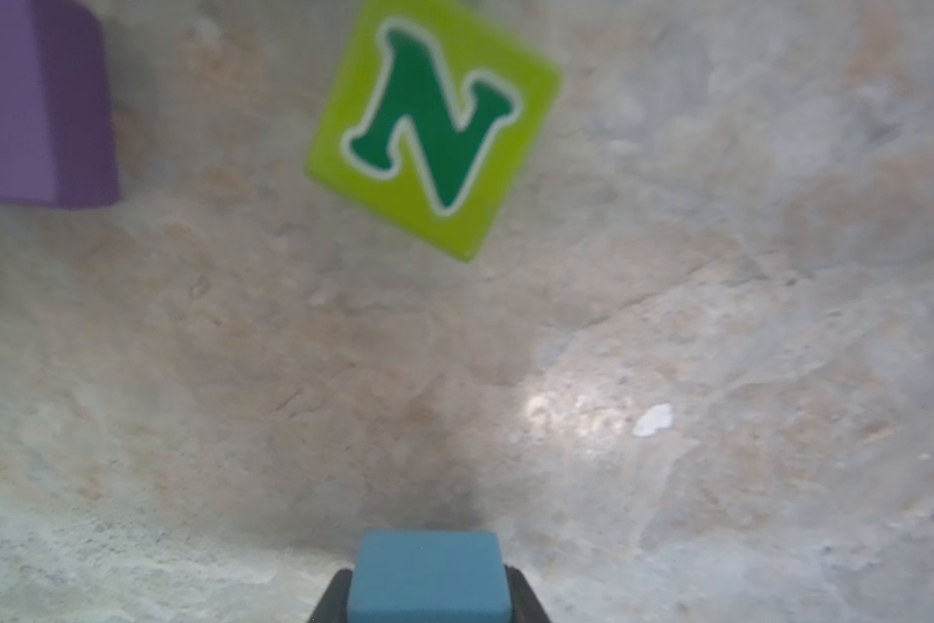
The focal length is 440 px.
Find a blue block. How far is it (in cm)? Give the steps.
Position in the image: (431, 600)
Edges: (347, 617), (511, 617)
Span in pixels = 511 - 347 = 164 px
Real span: about 2.8 cm
Depth = focal length * real span / span in pixels = 440 * 2.8 / 164 = 7.5 cm
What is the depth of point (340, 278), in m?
0.09
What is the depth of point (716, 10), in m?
0.07
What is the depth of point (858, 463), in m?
0.10
